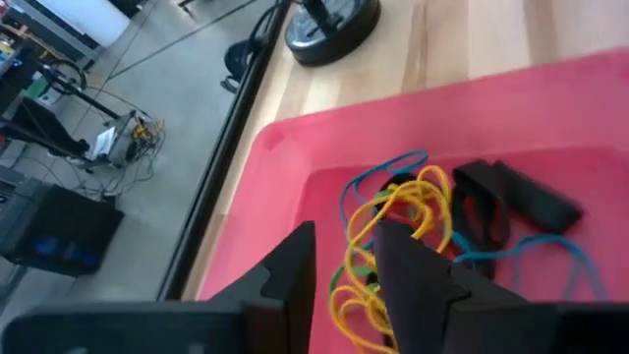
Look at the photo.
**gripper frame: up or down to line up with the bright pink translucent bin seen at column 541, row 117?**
up

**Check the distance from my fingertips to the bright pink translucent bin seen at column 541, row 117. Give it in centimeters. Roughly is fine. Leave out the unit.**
16

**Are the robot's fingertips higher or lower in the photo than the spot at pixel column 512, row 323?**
higher

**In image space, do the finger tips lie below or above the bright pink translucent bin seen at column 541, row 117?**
below

